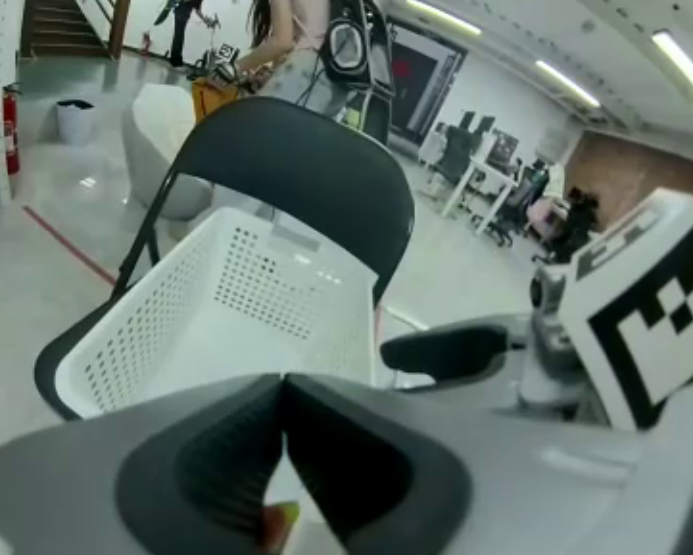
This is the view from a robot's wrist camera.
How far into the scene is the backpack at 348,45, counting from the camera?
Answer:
28.7 inches
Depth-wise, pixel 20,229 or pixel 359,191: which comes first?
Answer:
pixel 359,191
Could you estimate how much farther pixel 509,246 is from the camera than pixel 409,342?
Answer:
141.2 inches
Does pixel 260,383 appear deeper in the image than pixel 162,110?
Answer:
no
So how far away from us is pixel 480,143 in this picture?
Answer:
117.3 inches
